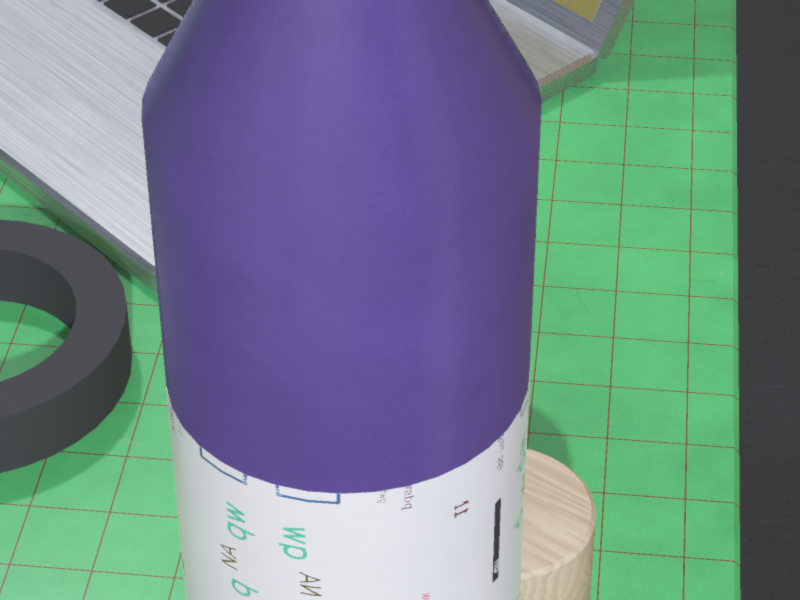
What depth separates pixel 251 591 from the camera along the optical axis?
1.746 ft

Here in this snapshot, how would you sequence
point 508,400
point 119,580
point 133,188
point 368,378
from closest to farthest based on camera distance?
point 368,378
point 508,400
point 119,580
point 133,188

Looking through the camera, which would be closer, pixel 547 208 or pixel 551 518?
pixel 551 518

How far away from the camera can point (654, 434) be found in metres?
0.746

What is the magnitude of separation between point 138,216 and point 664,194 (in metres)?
0.201

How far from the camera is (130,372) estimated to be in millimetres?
771

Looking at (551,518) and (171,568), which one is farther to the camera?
(171,568)

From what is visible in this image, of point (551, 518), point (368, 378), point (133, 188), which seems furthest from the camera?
point (133, 188)

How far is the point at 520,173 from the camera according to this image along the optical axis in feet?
1.558

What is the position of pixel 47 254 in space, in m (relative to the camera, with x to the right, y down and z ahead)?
(-0.125, -0.016, 0.785)

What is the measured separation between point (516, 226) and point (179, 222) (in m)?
0.073

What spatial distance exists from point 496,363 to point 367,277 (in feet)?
0.164

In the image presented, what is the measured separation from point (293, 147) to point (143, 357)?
337 millimetres

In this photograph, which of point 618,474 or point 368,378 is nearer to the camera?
point 368,378

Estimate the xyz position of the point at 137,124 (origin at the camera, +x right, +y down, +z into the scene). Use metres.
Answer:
(-0.103, -0.069, 0.869)

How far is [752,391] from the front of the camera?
76.99 inches

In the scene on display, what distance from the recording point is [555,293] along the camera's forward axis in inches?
31.70

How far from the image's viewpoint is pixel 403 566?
1.707ft

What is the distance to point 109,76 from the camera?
0.895 meters

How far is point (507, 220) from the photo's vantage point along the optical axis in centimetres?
47.7

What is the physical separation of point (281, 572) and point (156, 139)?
113mm

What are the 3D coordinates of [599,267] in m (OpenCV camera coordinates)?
(0.073, -0.012, 0.817)

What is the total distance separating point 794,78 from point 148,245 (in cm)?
163.0
